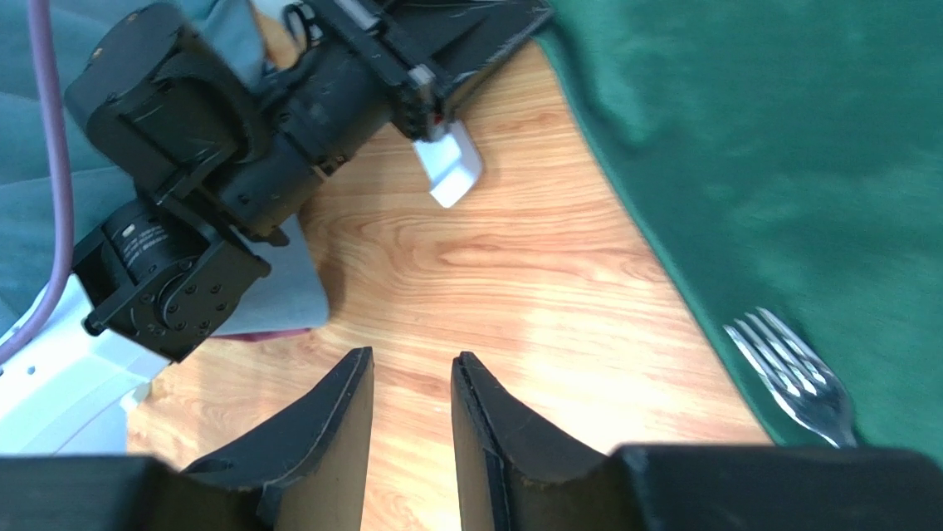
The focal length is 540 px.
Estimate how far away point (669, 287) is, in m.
0.271
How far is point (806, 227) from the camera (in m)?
0.230
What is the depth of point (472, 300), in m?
0.353
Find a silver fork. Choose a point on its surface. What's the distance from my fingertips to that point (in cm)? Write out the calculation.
Where the fingertips would meet: at (410, 359), depth ≈ 14.9 cm
Silver fork: at (801, 381), depth ≈ 23.3 cm
Forward = object depth - fingertip depth = 23.3 - 14.9 = 8.4 cm
Right of the fingertips ≈ 17.2 cm
Down from the fingertips ≈ 2.0 cm
Total distance = √(forward² + right² + down²) = √(8.4² + 17.2² + 2.0²) = 19.2 cm
